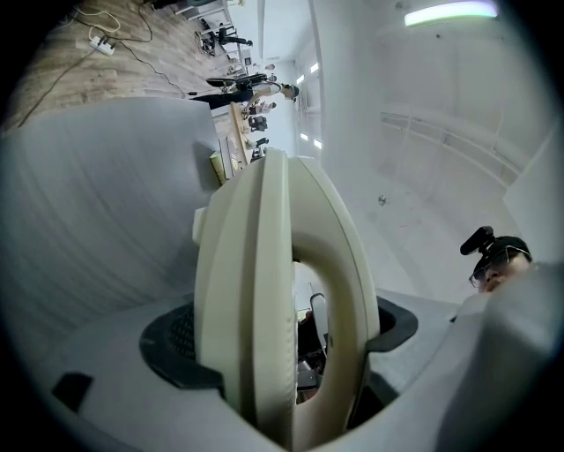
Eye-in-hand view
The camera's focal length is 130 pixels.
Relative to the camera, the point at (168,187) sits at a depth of 31.0cm.
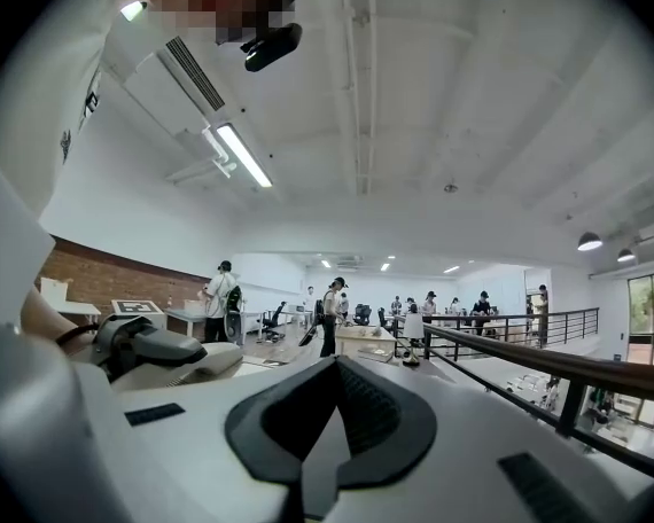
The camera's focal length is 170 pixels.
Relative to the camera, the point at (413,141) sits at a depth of 225.5cm.
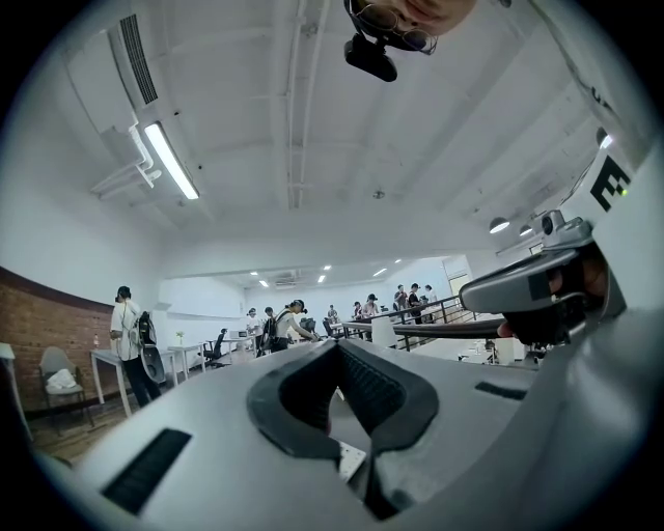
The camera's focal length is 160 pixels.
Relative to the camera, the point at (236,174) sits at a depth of 219.1cm.
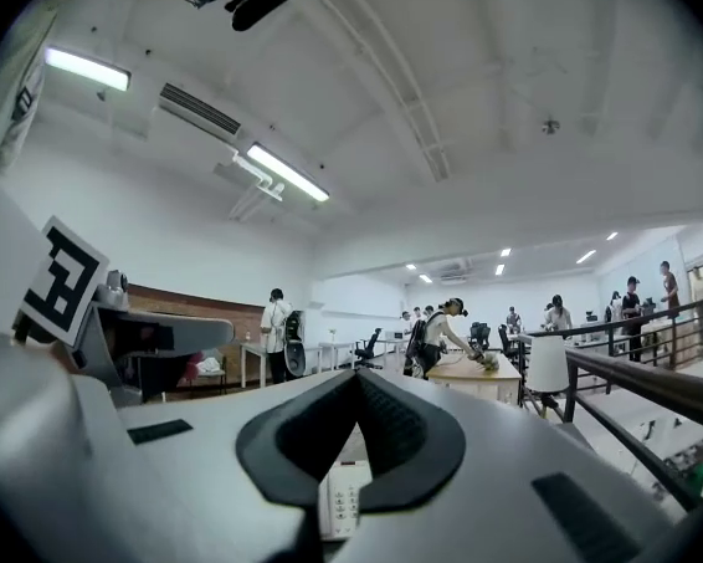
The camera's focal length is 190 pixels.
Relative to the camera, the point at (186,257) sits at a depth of 230.7cm.
